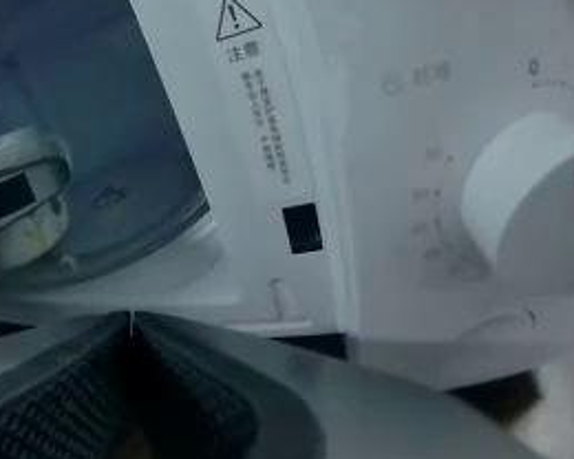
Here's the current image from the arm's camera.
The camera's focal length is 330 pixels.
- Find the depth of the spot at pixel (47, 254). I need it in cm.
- Roughly 20.8 cm.
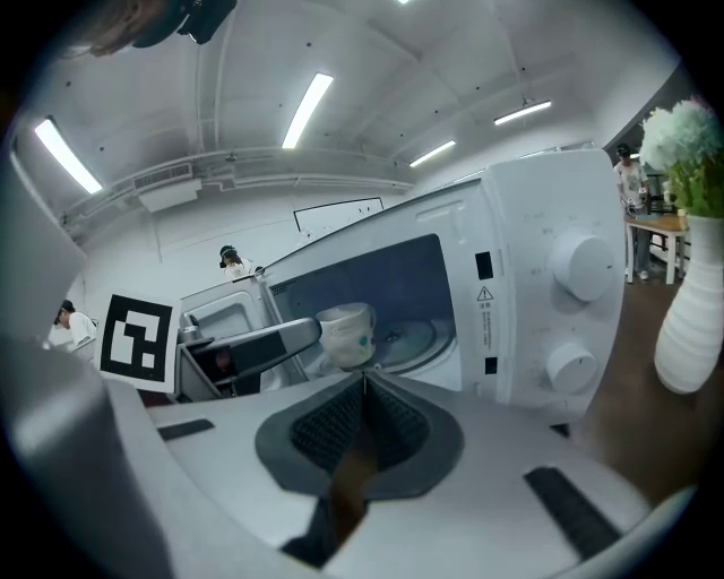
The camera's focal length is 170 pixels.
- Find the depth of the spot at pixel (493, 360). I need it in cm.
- Roughly 14.0 cm.
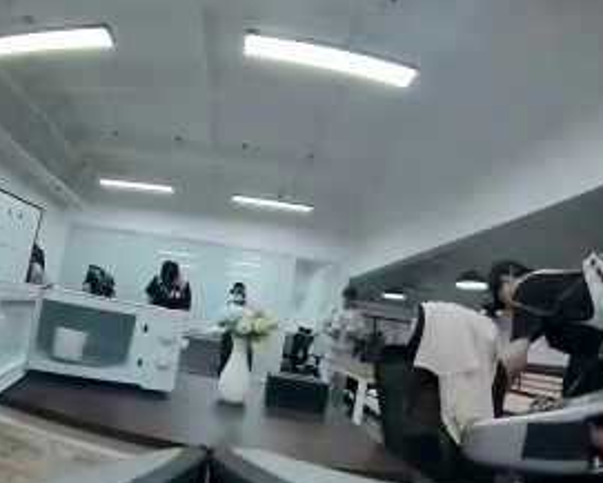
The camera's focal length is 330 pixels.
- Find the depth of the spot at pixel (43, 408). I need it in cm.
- Roughly 50.2 cm.
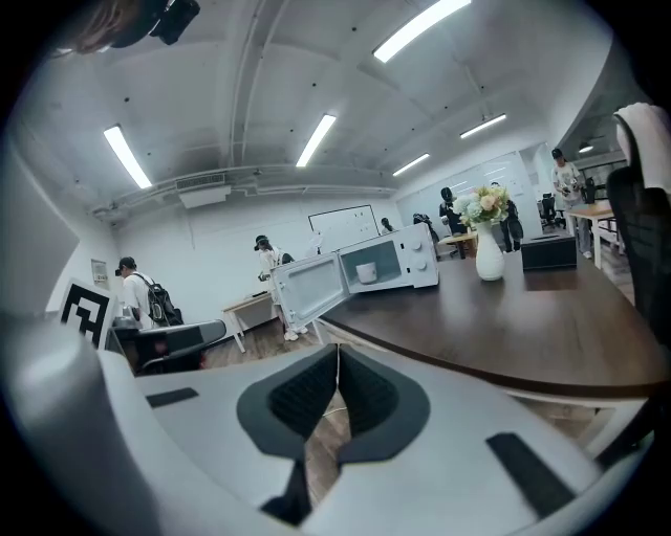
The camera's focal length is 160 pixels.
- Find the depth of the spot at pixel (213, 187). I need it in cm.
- Roughly 242.4 cm.
